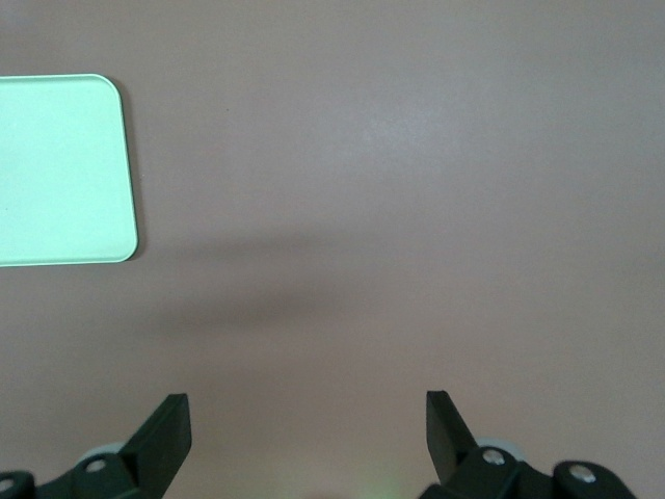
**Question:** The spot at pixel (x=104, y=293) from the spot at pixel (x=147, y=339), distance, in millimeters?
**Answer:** 95 millimeters.

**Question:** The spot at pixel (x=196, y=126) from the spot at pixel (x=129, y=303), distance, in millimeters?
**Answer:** 288 millimeters.

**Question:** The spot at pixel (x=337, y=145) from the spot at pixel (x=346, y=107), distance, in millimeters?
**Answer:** 53 millimeters.

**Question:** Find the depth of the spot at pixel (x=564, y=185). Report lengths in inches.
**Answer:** 23.0 inches.

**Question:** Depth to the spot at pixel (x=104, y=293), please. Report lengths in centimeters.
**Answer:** 61.3 centimeters.

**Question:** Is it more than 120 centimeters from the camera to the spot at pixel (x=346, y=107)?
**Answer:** Nope.

